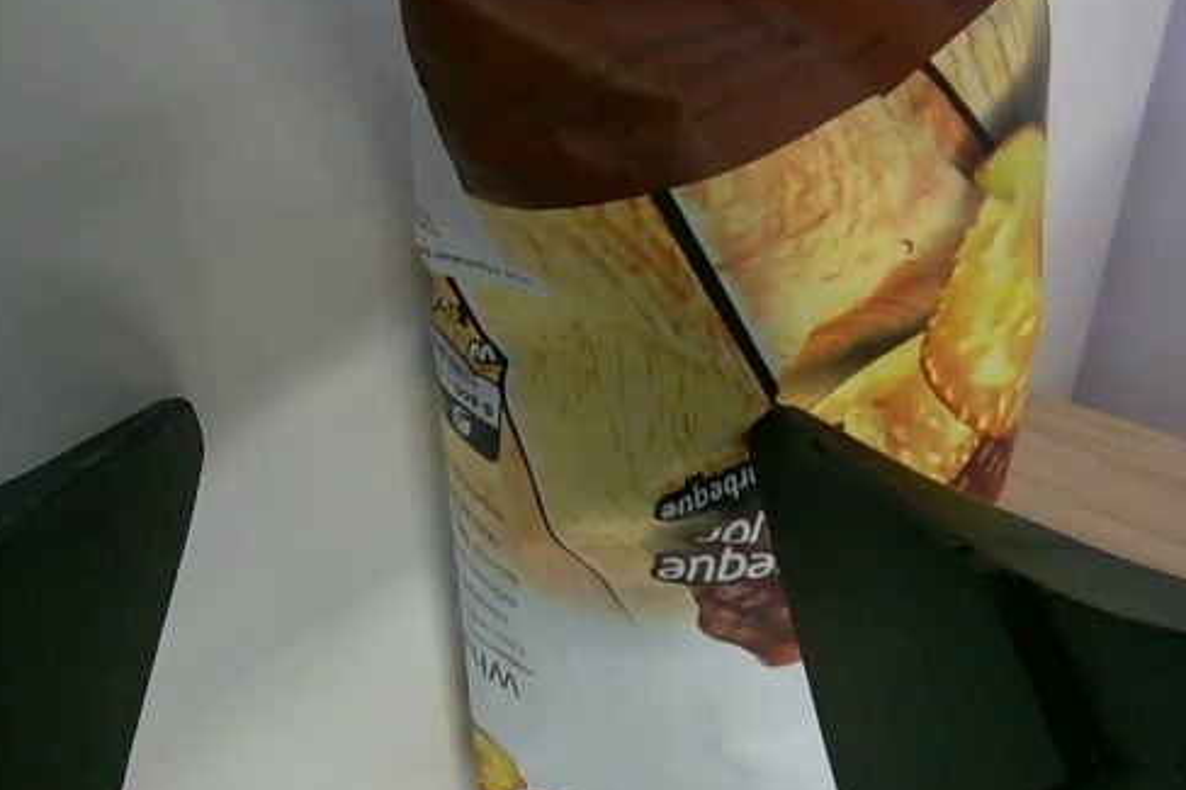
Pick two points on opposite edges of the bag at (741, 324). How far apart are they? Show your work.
Physical span: about 11.1 cm
Edges: (433, 347), (1039, 303)
Span in pixels = sqrt((1039 - 433)^2 + (347 - 303)^2) = 608 px
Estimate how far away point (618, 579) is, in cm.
17.0
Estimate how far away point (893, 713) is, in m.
0.10
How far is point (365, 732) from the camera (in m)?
0.21
